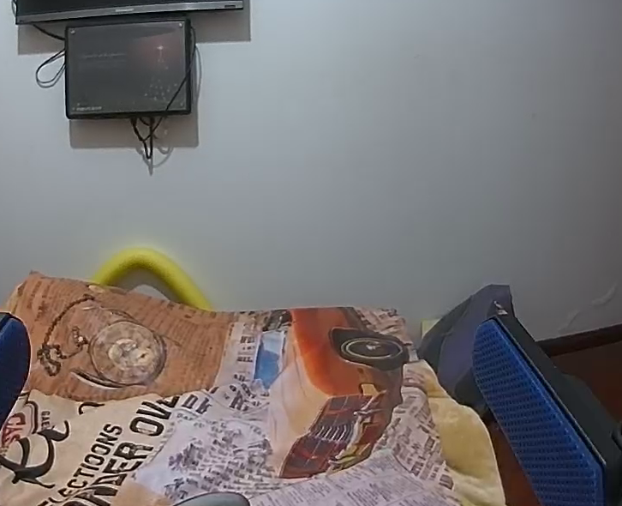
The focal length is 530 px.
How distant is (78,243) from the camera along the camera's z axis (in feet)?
5.282

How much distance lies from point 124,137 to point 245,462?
49.10 inches

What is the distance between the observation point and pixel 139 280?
163.2 cm

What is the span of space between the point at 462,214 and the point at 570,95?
0.610 meters

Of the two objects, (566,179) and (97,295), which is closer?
(97,295)

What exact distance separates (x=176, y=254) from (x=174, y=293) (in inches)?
5.01

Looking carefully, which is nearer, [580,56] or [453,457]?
[453,457]

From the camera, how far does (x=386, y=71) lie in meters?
1.601

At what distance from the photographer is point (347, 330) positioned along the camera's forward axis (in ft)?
3.234

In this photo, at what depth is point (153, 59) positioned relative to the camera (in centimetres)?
142.3

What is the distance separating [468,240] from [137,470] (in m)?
1.493

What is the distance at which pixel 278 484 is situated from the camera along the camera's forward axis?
21.61 inches

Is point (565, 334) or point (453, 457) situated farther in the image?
point (565, 334)

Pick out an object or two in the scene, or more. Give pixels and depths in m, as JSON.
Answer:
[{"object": "bedspread", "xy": [178, 429], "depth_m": 0.604}]

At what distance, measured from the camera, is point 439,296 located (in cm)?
182.7

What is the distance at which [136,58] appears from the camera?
1415mm

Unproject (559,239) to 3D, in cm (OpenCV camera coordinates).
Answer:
(94.4, -2.1, 185.2)

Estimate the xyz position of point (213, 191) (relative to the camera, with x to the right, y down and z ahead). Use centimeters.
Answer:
(-30.3, -18.9, 162.5)
